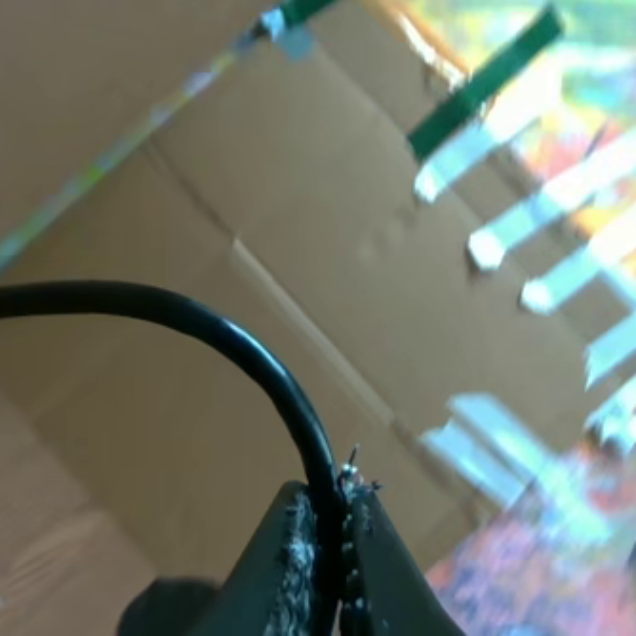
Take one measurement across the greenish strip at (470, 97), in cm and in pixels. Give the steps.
Actual size ≈ 31.0 cm
Edges: (414, 149), (557, 17)
Apparent size = sqrt((557 - 414)^2 + (149 - 17)^2) = 195 px
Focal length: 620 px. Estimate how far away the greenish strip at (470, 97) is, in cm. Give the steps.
Depth = focal length * actual size / apparent size = 620 * 31.0 / 195 = 98.6 cm
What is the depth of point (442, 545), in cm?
97.5
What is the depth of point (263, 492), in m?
0.984
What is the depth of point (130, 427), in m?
0.984
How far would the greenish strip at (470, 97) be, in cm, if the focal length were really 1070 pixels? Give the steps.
Depth = focal length * actual size / apparent size = 1070 * 31.0 / 195 = 170.1 cm
